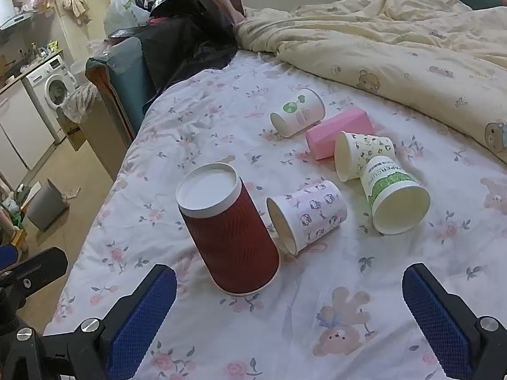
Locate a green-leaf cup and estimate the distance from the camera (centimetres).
(297, 111), 45 centimeters
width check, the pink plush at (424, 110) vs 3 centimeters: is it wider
I'd need a view that shows the pink plush, and this one doesn't.
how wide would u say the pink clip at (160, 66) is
No pink clip in view, so I can't say.
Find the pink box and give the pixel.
(335, 128)
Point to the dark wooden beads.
I can't see the dark wooden beads here.
